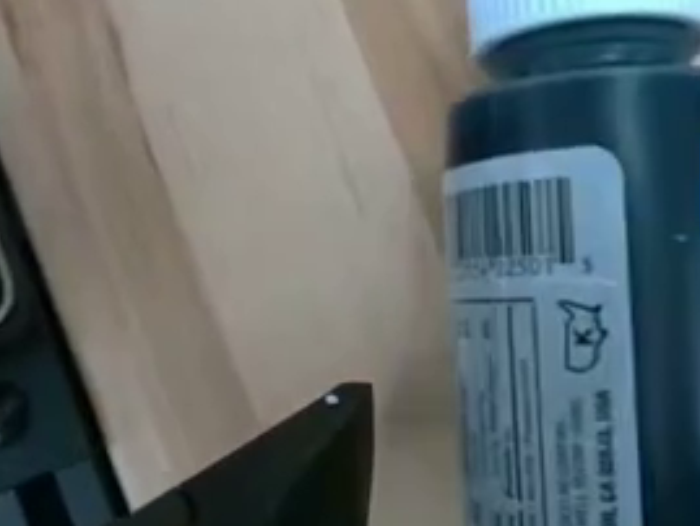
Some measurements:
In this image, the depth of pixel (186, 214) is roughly 12 cm.
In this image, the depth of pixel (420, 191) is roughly 11 cm.
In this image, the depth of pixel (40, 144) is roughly 13 cm.
